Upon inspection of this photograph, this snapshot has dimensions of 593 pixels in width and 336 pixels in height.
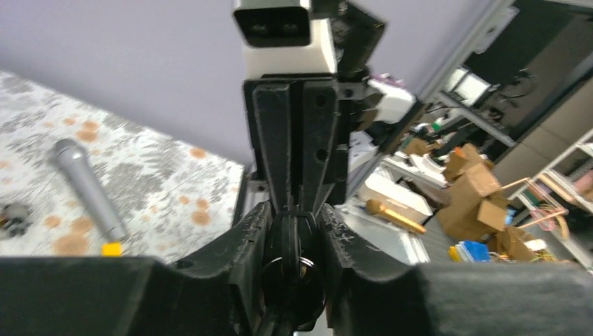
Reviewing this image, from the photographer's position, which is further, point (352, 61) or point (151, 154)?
point (151, 154)

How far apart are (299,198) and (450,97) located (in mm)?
912

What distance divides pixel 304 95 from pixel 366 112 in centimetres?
15.4

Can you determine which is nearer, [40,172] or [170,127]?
[40,172]

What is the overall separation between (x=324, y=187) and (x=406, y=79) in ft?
2.097

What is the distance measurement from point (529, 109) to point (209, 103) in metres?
4.814

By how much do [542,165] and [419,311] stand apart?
5284 mm

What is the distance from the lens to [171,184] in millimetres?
651

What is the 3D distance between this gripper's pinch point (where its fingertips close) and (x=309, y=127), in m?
0.058

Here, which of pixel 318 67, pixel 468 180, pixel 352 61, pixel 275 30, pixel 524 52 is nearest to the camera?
pixel 275 30

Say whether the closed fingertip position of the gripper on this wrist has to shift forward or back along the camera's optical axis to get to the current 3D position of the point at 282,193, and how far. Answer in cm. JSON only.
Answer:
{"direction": "forward", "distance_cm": 3.3}

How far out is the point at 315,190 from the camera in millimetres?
182

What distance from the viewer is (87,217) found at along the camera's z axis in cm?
50.4

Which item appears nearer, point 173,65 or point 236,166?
point 173,65

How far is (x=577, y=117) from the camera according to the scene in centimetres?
390.6

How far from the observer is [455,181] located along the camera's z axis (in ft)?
10.371

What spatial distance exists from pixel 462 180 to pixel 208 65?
300.0cm

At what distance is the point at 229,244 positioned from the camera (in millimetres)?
91

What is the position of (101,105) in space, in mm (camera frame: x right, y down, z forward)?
(-496, -166, 750)

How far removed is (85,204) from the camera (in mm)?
519

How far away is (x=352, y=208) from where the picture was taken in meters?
0.930

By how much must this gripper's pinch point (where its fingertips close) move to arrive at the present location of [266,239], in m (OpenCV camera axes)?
(-0.010, 0.008, -0.031)

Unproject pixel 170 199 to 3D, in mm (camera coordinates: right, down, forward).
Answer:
(-263, 59, 618)

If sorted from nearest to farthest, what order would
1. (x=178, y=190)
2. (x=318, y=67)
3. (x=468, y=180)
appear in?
(x=318, y=67) → (x=178, y=190) → (x=468, y=180)

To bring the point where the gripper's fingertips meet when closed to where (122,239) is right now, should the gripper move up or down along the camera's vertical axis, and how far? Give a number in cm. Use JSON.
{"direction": "down", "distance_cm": 9.3}

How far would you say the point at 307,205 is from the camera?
17.9 cm

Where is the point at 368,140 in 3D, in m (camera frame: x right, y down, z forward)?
(0.129, -0.057, 0.552)
